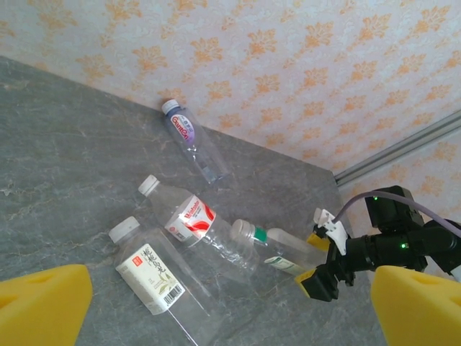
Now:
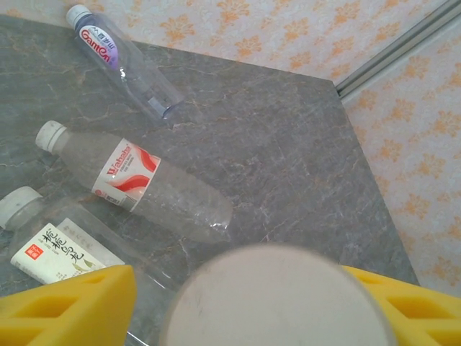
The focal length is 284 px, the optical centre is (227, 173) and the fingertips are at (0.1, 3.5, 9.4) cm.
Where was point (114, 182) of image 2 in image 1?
[187, 223]
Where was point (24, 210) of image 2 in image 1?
[132, 232]
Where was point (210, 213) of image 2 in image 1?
[244, 258]
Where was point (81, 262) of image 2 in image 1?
[163, 274]
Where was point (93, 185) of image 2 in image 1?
[170, 223]
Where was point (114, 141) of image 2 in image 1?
[188, 195]
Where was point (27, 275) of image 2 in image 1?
[120, 279]
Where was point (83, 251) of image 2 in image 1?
[165, 267]
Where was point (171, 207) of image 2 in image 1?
[218, 249]
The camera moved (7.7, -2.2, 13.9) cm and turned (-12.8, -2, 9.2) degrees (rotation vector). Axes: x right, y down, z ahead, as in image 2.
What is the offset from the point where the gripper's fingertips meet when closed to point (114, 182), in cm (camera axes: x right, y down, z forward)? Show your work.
In image 1: (187, 223)
Lens distortion: small
With the camera's turn undone = (187, 223) rotated by (12.8, 2, -9.2) degrees = (201, 164)
Shift in x = 201 − 114 = 87 px
Pixels from centre = 201 − 227 = -26 px
Depth = (focal length × move right − pixels from centre × move ahead) ÷ shift = (284 × 7.7 − (-26) × 13.9) ÷ 87 = (2186.8 − (-361.4)) ÷ 87 = 2548.2 ÷ 87 = 29.3 cm
Right of the camera = (x − centre x) × depth ÷ focal length = (114 − 227) × 29.3 ÷ 284 = -11.7 cm
Down from the camera = (y − centre y) × depth ÷ focal length = (182 − 173) × 29.3 ÷ 284 = 0.9 cm
From the fingertips = (right, down, depth) − fingertips = (-11.7, 0.9, 29.3) − (0.1, 3.5, 9.4) = (-11.8, -2.6, 19.9) cm
Between the fingers? no
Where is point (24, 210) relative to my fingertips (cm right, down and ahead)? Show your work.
In image 1: (132, 232)
Lens distortion: small
With the camera's turn undone = (132, 232) rotated by (12.8, 2, -9.2) degrees = (150, 181)
Shift in x = 150 − 24 = 126 px
Pixels from centre = 150 − 227 = -77 px
Depth = (focal length × move right − pixels from centre × move ahead) ÷ shift = (284 × 7.7 − (-77) × 13.9) ÷ 126 = (2186.8 − (-1070.3)) ÷ 126 = 3257.1 ÷ 126 = 25.8 cm
Right of the camera ≈ -18.6 cm
Down from the camera ≈ 3.4 cm
From the fingertips = (right, down, depth) − fingertips = (-18.6, 3.4, 25.8) − (0.1, 3.5, 9.4) = (-18.7, -0.1, 16.4) cm
Between the fingers? no
